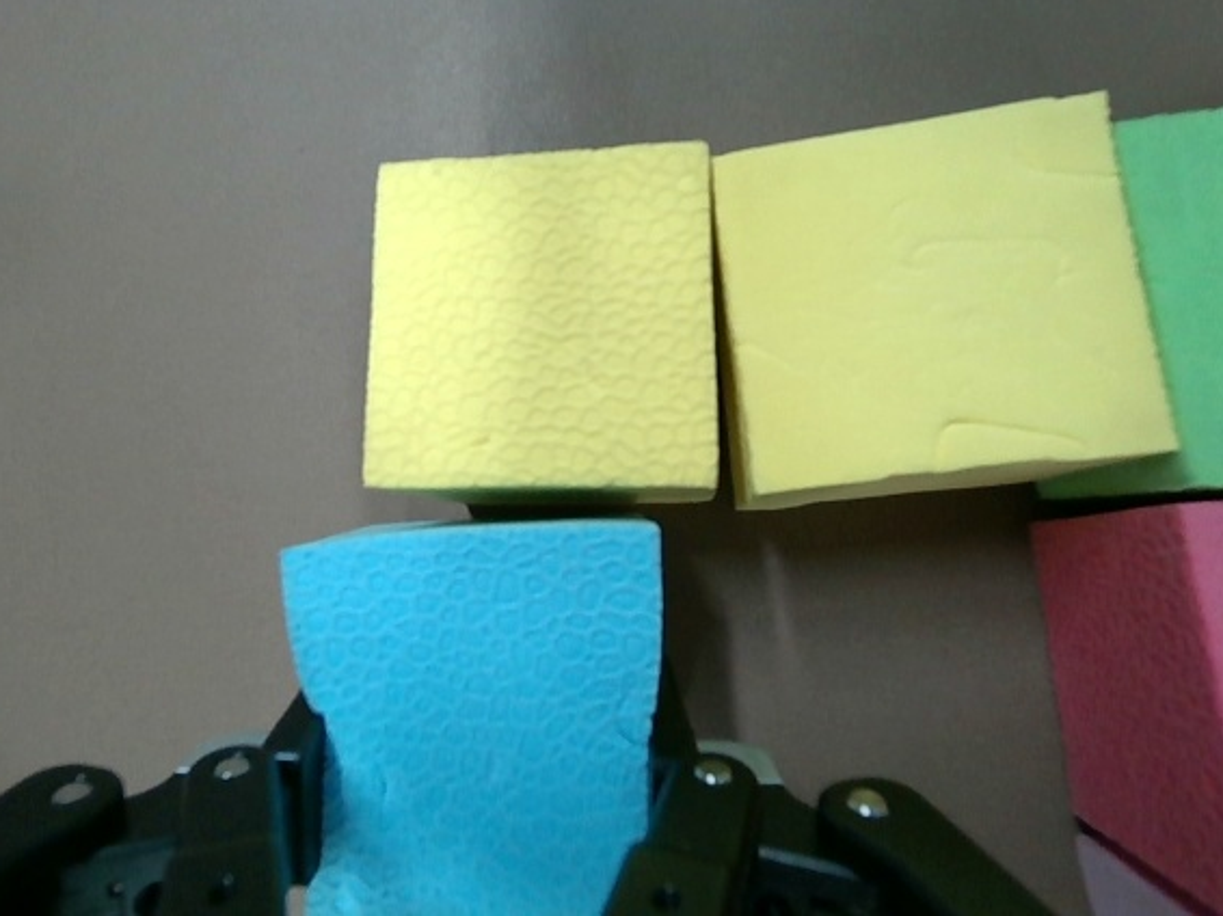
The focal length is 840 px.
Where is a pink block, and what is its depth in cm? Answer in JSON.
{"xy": [1135, 580], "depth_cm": 13.6}
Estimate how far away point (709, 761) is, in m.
0.12
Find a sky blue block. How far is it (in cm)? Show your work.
Pixel: (478, 657)
Edges: (327, 725), (651, 715)
Size in pixels = √((651 - 327)² + (725 - 715)²) = 324 px
Physical size ≈ 5.0 cm
Depth = focal length · physical size / size in pixels = 840 · 5.0 / 324 = 13.0 cm
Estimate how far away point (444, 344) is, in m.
0.14
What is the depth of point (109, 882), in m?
0.10
